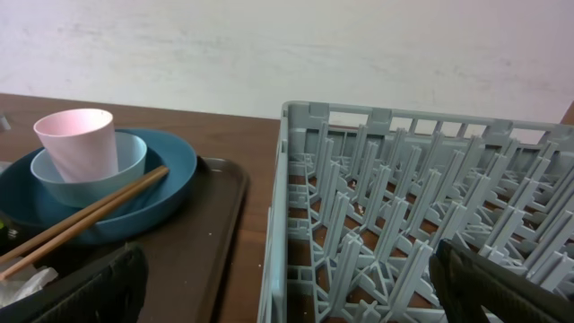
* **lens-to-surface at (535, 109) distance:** 58.6 centimetres
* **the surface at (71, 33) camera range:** 56.0 centimetres
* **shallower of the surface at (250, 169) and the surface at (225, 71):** the surface at (250, 169)
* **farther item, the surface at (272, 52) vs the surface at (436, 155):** the surface at (272, 52)
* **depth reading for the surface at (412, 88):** 57.7 centimetres
